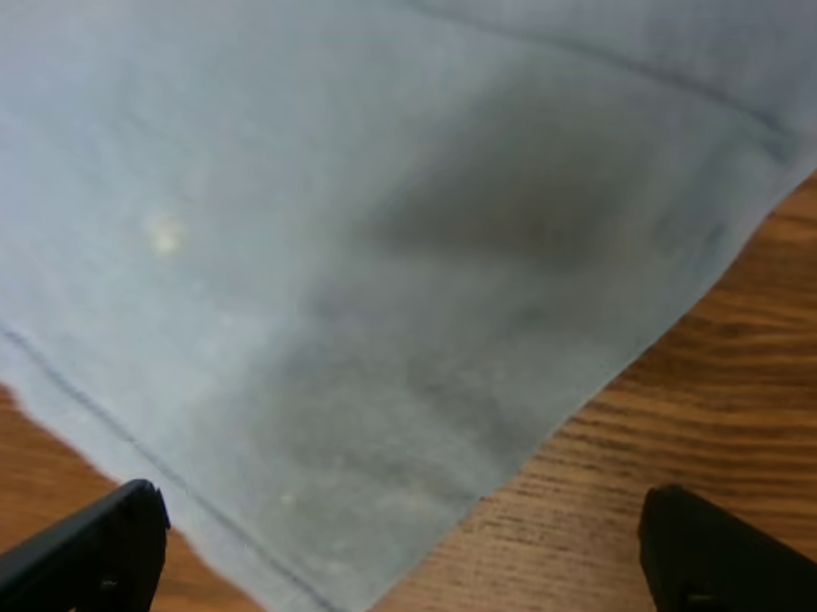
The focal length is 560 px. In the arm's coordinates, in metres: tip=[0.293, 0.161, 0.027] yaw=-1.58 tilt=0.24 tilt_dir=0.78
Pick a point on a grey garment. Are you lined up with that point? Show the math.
Grey garment: at (305, 231)
Spot straight below the gripper: (430, 414)
Error right in the image ≈ -0.029 m
Error up in the image ≈ 0.042 m
Image right, in the arm's axes = (cos(yaw), sin(yaw)) = (cos(-1.58), sin(-1.58)) = (-0.009, -1.000)
Image up, in the arm's axes = (-sin(yaw), cos(yaw)) = (1.000, -0.009)
Move = error right × image right + error up × image up = -0.029 × (-0.009, -1.000) + 0.042 × (1.000, -0.009) = (0.042, 0.029) m
Target = tip + move = (0.293, 0.161) + (0.042, 0.029) = (0.335, 0.190) m
Length of the move = √(0.042² + 0.029²) = 0.051 m
Lined up (within 0.02 m)? 0.051 ≥ 0.02, so no
